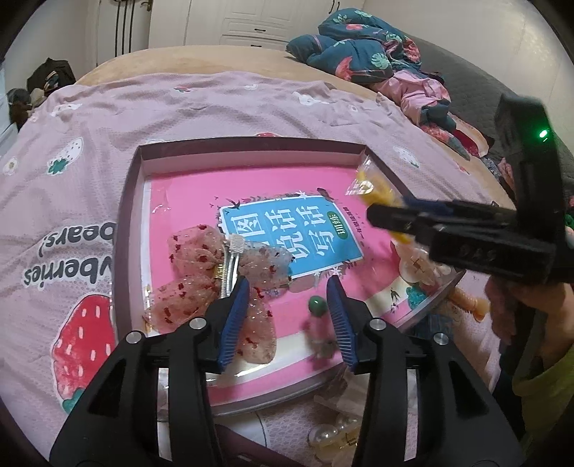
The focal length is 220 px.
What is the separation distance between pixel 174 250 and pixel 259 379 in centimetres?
10.2

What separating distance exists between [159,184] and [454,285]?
318 mm

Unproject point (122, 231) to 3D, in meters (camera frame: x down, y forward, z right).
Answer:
(0.001, 0.126, -0.117)

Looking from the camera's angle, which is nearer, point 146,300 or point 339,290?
point 339,290

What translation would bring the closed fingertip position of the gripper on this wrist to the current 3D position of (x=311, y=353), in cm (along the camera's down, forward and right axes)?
(5.3, 0.7, 1.7)

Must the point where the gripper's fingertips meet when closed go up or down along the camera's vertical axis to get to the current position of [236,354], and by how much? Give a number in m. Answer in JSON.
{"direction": "down", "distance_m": 0.046}

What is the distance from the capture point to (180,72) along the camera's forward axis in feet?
1.600

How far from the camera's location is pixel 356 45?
2.662ft

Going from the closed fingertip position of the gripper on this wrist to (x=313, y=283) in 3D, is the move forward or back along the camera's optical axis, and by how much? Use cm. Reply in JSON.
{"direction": "forward", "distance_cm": 4.4}

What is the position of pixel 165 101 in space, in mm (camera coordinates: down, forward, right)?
(-220, 292, -208)

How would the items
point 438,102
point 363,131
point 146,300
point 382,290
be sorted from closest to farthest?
point 146,300 → point 382,290 → point 363,131 → point 438,102

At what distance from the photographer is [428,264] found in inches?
7.30

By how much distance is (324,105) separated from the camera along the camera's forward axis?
1.415 ft

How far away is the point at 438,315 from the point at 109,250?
0.290 meters

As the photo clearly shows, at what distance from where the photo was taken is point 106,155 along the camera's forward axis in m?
0.187

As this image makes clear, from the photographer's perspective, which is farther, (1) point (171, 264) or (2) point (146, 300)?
(1) point (171, 264)

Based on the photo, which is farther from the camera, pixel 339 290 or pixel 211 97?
pixel 211 97

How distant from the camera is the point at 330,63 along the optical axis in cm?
89.0

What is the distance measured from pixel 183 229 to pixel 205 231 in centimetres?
4.1

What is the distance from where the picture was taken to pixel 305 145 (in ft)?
0.862

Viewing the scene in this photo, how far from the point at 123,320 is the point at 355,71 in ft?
4.003

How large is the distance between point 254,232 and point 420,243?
0.131m

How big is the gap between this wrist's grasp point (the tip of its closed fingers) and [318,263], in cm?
6.4

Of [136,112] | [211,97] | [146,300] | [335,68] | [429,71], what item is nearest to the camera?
[146,300]

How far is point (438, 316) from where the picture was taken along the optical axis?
15.5cm

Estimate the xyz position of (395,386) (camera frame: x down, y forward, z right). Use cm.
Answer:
(4.6, 4.6, 3.1)

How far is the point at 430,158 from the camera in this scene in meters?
0.427
